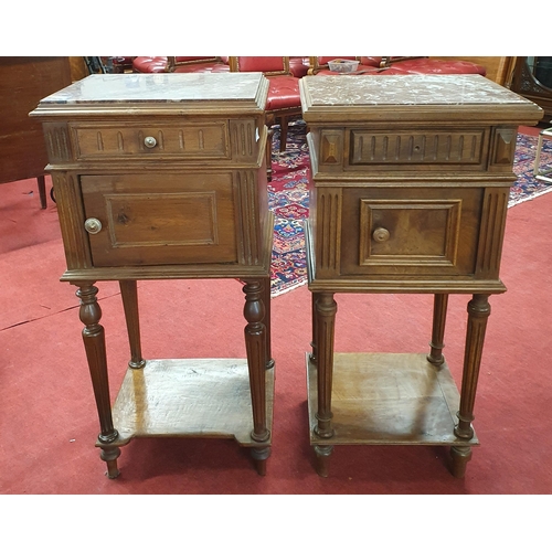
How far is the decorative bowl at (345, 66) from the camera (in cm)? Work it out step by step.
Opposite edges: (328, 66), (358, 66)
Physical span ≈ 21.3 cm
Apparent span = 358 - 328 = 30 px
Focal length ≈ 590 px
Distance = focal length * physical span / apparent span = 590 * 21.3 / 30 = 418.9 cm
